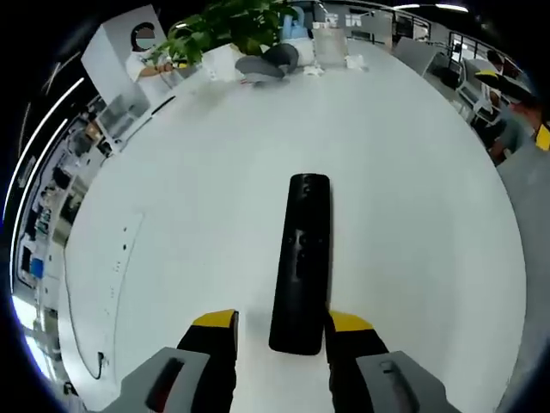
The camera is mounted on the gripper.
distance the spot at pixel column 226, row 199 and the spot at pixel column 426, row 227
1. 1.1 inches
2. 4.2 inches
3. 8.1 inches
4. 2.2 inches
-> 3
distance the spot at pixel column 271, row 135 and the spot at pixel column 348, row 132
1. 4.0 inches
2. 1.9 inches
-> 1
distance the spot at pixel column 265, row 189 and the spot at pixel column 212, row 94
1. 7.3 inches
2. 3.4 inches
3. 1.6 inches
4. 15.8 inches
-> 4
Work out how far the spot at pixel column 212, row 94 is from the camera's viewpoint.
1. 49.2 inches
2. 14.6 inches
3. 26.8 inches
4. 7.9 inches
-> 2
How far from the camera would you say the spot at pixel column 265, row 189 is?
1. 2.7 inches
2. 11.8 inches
3. 4.4 inches
4. 7.2 inches
-> 4
